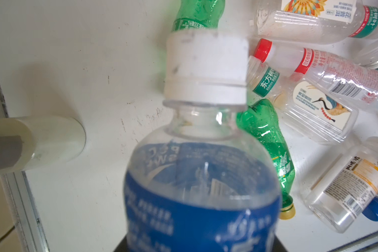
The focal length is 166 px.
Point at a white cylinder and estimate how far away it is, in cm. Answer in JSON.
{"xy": [39, 142], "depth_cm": 17.5}
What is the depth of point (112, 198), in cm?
25.1
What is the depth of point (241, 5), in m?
0.266
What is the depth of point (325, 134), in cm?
22.2
